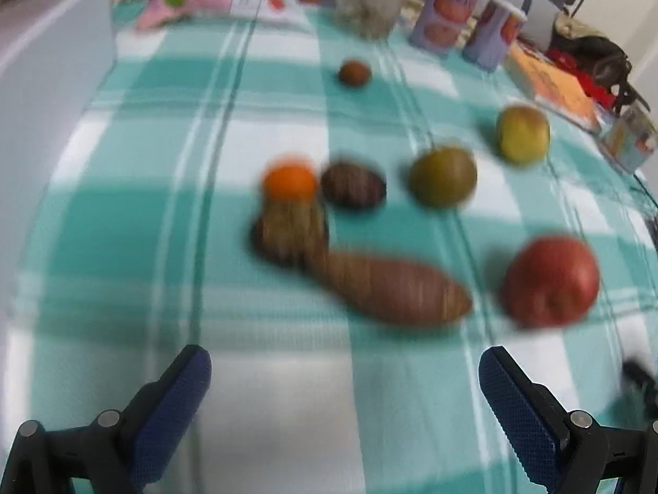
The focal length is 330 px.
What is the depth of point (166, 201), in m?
0.179
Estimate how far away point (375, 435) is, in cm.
14.7
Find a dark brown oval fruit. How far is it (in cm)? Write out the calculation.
Location: (353, 185)
Endpoints: (321, 175), (386, 196)
Apparent size = sqrt((386 - 321)**2 + (196 - 175)**2) = 68 px
Real size ~ 4.3 cm
Distance = focal length * real size / apparent size = 330 * 4.3 / 68 = 20.9 cm
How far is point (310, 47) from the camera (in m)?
0.316
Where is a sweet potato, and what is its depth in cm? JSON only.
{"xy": [394, 286], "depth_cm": 15.3}
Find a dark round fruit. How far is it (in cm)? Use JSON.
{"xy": [289, 232], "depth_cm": 16.3}
